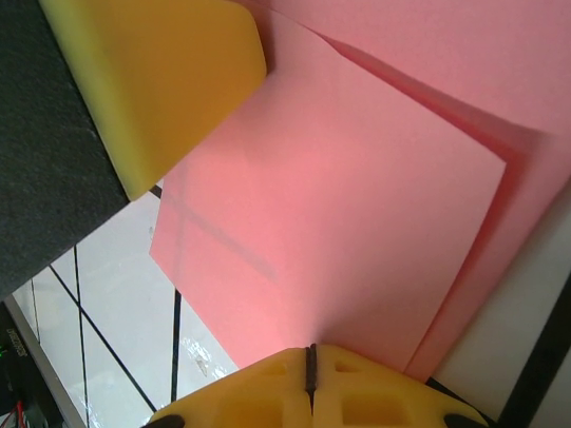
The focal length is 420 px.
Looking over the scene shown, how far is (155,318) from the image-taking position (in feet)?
0.520

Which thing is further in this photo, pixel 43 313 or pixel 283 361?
pixel 43 313

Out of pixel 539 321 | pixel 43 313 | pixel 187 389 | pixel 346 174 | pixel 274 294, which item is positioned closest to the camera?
pixel 539 321

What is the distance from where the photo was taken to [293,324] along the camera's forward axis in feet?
0.325

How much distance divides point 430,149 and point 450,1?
0.022m

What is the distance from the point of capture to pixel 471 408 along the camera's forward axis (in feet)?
0.209

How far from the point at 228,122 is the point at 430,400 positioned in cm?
7.4

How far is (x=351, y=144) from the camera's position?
77 millimetres

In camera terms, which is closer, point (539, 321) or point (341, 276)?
point (539, 321)

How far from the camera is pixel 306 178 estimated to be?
8.7cm

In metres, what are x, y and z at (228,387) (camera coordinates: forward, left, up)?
(0.072, 0.010, -0.030)

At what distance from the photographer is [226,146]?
106mm

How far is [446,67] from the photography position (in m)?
0.062

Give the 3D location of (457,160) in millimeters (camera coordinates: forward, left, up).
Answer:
(63, -27, 8)

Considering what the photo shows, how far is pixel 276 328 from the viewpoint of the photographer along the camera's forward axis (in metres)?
0.105

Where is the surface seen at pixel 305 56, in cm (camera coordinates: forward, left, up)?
(8.1, -0.4, 3.1)

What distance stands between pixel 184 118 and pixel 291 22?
30 millimetres

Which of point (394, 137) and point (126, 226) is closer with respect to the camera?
point (394, 137)

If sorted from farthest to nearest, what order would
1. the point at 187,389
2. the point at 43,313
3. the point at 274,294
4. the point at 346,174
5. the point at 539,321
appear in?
the point at 43,313, the point at 187,389, the point at 274,294, the point at 346,174, the point at 539,321

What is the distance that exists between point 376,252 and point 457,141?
0.084ft

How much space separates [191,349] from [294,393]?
0.266 ft

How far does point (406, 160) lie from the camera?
0.070 meters
